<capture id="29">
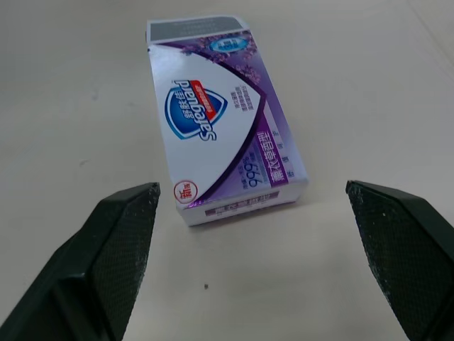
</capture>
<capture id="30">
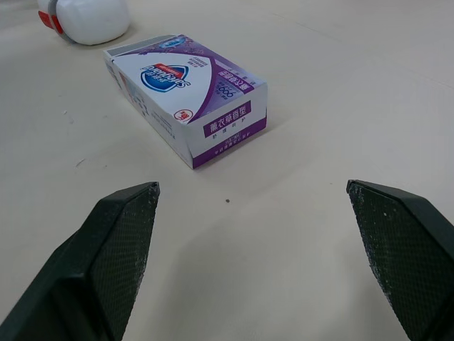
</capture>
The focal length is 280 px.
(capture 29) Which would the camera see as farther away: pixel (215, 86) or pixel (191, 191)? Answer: pixel (215, 86)
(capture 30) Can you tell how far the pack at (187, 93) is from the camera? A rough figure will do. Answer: 163 mm
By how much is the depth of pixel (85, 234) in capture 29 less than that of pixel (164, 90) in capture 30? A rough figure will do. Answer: 104 mm
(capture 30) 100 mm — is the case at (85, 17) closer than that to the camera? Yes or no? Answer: no
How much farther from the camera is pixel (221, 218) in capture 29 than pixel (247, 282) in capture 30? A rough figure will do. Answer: 31 mm
